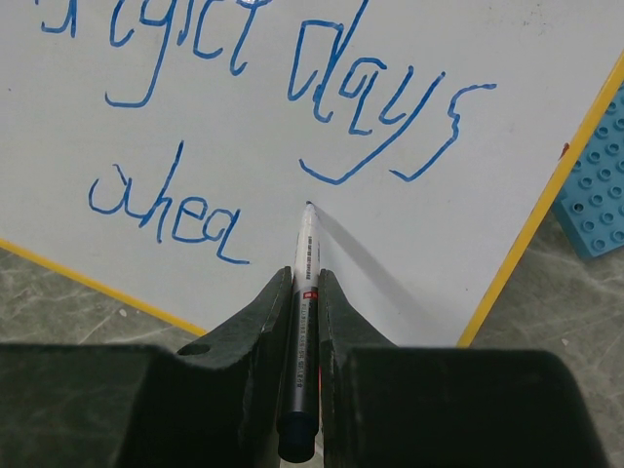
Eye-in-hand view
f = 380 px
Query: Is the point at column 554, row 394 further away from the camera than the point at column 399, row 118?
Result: no
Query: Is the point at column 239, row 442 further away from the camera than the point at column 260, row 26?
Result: no
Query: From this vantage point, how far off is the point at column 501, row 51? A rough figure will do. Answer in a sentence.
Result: The point at column 501, row 51 appears at a camera distance of 16 centimetres.
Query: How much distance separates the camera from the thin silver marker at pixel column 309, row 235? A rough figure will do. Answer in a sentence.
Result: The distance between the lens and the thin silver marker at pixel column 309, row 235 is 17 centimetres.
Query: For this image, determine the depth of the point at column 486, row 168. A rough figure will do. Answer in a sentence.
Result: Looking through the camera, the point at column 486, row 168 is about 18 centimetres away.
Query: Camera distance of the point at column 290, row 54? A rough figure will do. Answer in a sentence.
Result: The distance from the camera to the point at column 290, row 54 comes out to 18 centimetres.
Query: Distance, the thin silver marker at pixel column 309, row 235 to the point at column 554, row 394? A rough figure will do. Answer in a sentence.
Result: The estimated distance from the point at column 554, row 394 to the thin silver marker at pixel column 309, row 235 is 14 centimetres.
